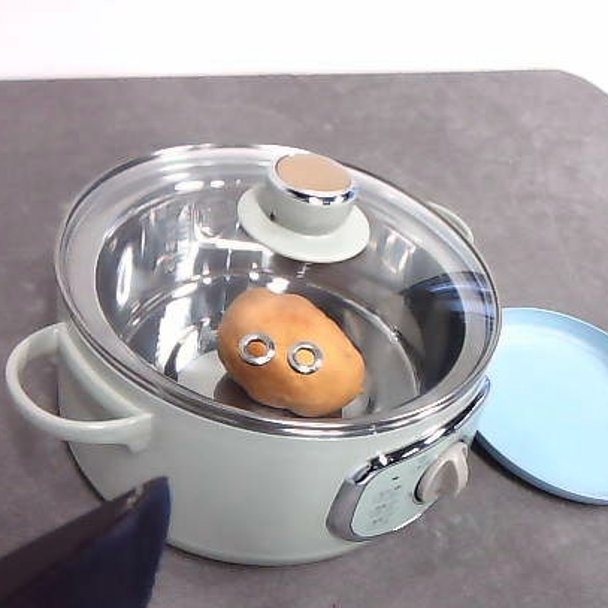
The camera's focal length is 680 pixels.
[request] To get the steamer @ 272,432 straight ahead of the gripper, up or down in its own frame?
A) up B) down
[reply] B
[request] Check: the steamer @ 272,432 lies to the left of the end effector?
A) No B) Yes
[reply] B
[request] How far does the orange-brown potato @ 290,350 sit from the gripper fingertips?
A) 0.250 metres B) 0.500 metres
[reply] A
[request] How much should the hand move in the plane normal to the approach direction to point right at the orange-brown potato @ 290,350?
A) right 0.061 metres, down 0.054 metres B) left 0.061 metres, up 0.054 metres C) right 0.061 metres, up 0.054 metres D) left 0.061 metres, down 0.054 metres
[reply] D
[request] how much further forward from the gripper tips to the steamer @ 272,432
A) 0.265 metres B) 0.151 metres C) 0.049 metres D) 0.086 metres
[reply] B
